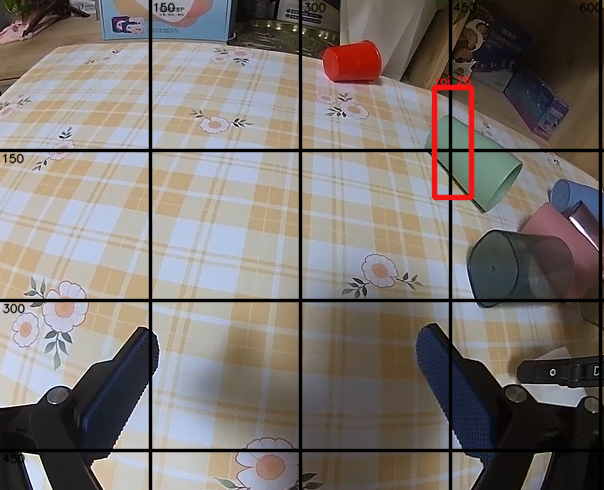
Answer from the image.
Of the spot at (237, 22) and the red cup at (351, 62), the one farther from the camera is the spot at (237, 22).
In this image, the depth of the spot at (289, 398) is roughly eighteen centimetres.
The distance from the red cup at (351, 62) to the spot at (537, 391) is forty-four centimetres.
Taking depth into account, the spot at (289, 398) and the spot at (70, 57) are fifty-seven centimetres apart.
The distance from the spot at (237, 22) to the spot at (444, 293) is sixty-two centimetres.
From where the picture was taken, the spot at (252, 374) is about nineteen centimetres away.
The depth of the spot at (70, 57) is thirty-five centimetres.
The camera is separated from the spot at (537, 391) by twenty-one centimetres.
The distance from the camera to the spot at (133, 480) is thirteen centimetres.
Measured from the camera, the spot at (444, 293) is twenty-five centimetres away.
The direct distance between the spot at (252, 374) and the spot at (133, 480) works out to ten centimetres.
